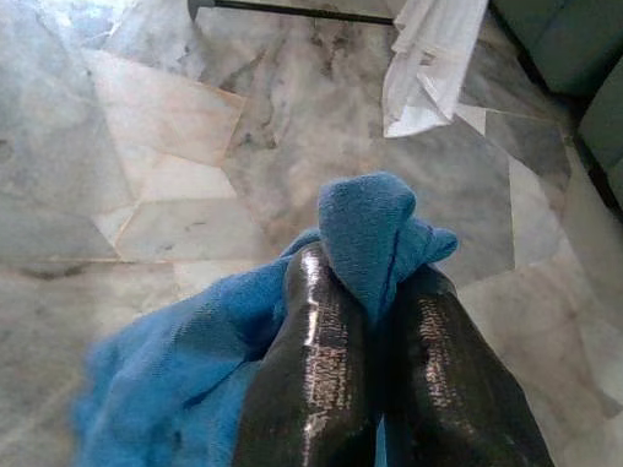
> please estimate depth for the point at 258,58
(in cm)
110.0 cm
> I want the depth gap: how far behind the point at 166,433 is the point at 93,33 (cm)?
88.9 cm
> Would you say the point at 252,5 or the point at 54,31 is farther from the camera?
the point at 252,5
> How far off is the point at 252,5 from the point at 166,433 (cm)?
121.8 cm
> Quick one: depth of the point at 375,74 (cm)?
118.3 cm
